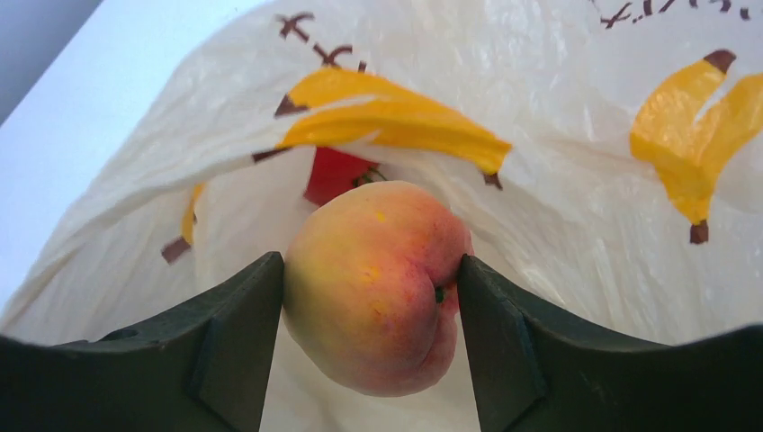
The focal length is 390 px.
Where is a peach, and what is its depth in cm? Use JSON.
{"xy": [380, 245], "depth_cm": 12.3}
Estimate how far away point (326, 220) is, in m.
0.13
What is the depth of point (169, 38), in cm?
42.0
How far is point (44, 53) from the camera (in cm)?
48.0
